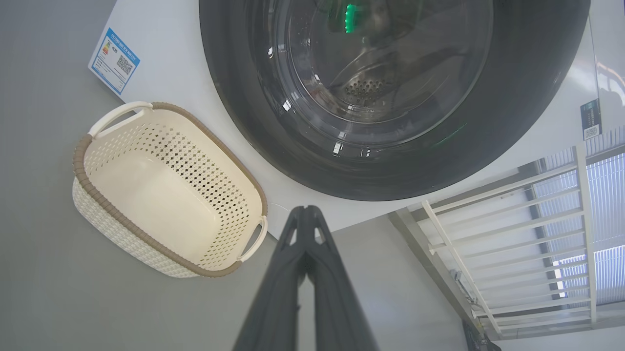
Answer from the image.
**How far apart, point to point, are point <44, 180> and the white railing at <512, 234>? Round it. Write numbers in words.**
One hundred eighty-six centimetres.

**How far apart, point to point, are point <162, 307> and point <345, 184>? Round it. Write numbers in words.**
Thirty-seven centimetres.

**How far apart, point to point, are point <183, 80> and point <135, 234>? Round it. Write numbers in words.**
Twenty-six centimetres.

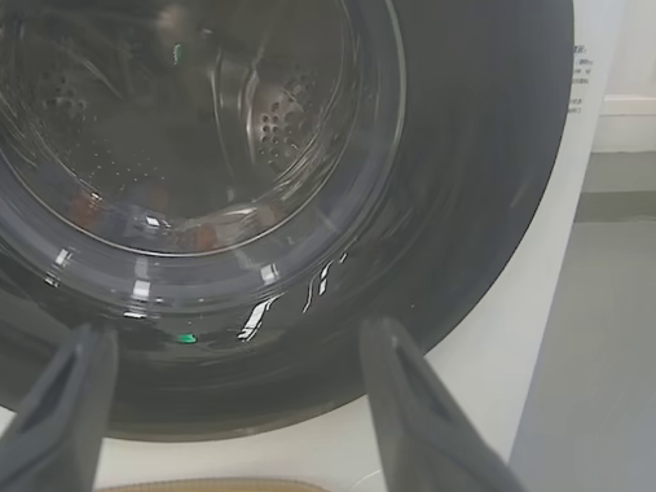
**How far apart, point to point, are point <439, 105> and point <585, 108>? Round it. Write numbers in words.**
Eleven centimetres.

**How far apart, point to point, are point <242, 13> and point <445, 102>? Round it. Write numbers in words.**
Fourteen centimetres.

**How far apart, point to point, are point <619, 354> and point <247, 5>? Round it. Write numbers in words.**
Seventy-nine centimetres.

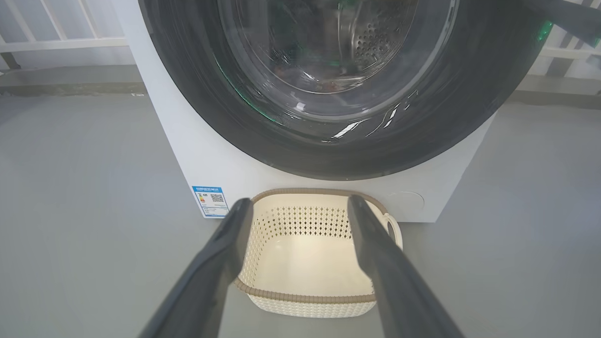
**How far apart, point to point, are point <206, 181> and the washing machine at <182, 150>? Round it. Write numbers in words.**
Nine centimetres.

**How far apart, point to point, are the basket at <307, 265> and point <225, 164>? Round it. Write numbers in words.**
Twenty-seven centimetres.

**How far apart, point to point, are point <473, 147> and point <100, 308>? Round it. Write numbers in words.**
Seventy-six centimetres.

